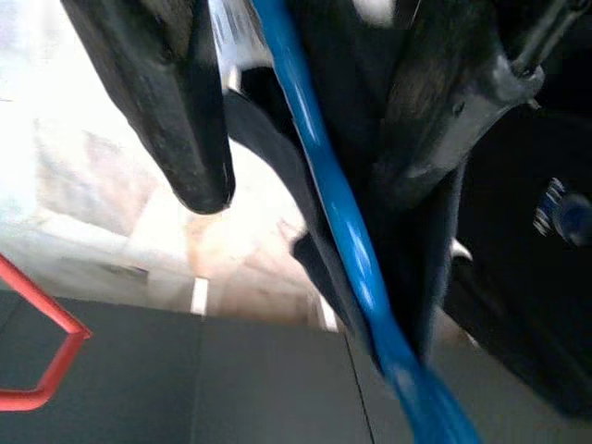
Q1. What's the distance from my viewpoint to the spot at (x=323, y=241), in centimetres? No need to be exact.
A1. 9 cm

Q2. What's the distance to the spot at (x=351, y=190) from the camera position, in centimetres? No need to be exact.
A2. 9 cm

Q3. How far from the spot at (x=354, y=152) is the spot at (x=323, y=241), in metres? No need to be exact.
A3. 0.02 m

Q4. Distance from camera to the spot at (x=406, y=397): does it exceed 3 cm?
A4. yep

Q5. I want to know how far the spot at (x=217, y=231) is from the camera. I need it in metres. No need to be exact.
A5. 1.04 m

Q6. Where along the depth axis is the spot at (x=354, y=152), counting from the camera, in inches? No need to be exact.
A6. 3 in

